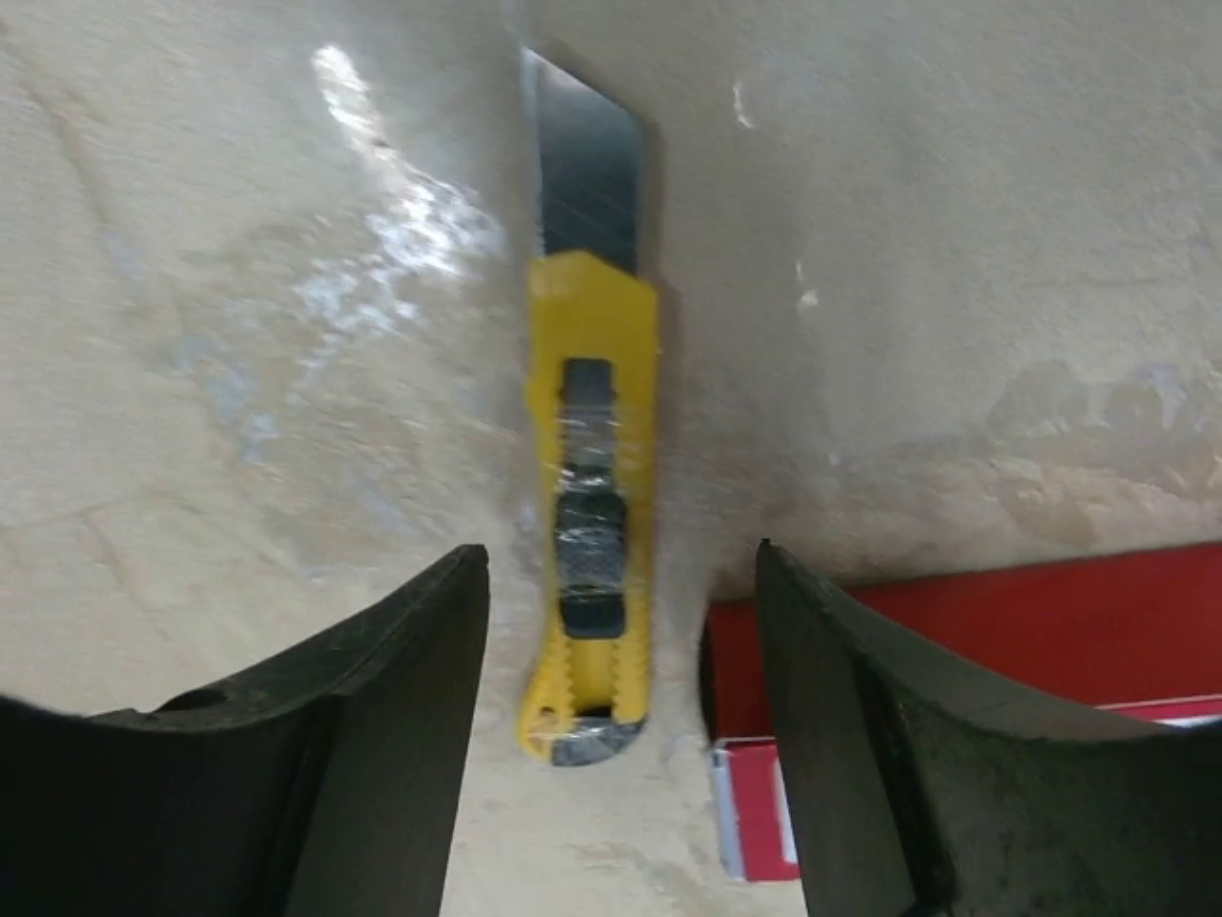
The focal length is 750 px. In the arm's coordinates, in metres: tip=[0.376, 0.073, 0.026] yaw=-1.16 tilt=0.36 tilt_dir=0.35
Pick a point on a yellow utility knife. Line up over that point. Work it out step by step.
Yellow utility knife: at (592, 383)
Where the gripper would land: (618, 554)
Offset right in the image ≈ -0.005 m
Offset up in the image ≈ 0.035 m
Image right, in the arm's axes = (cos(yaw), sin(yaw)) = (cos(-1.16), sin(-1.16)) = (0.399, -0.917)
Image up, in the arm's axes = (-sin(yaw), cos(yaw)) = (0.917, 0.399)
Move = offset right · image right + offset up · image up = -0.005 · (0.399, -0.917) + 0.035 · (0.917, 0.399) = (0.030, 0.019) m
Goal = tip + move = (0.376, 0.073) + (0.030, 0.019) = (0.406, 0.092) m
Distance to move = √(0.030² + 0.019²) = 0.036 m
Already lined up (within 0.02 m)? 0.036 ≥ 0.02, so no
